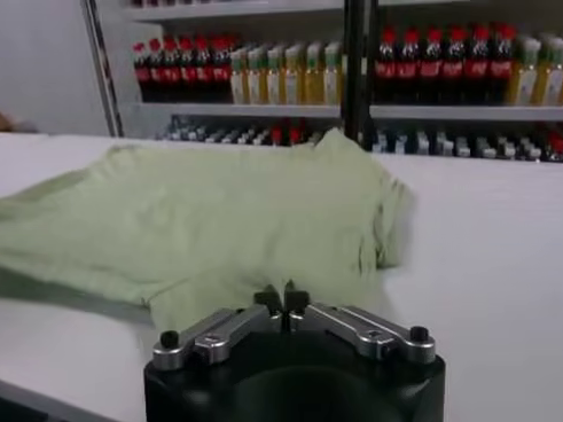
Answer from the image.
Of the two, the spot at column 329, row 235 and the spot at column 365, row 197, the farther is the spot at column 365, row 197.
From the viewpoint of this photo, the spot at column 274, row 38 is 166cm away.
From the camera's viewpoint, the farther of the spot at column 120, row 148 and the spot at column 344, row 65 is the spot at column 344, row 65.
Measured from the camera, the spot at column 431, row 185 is 58cm away.
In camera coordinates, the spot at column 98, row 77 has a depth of 237cm.
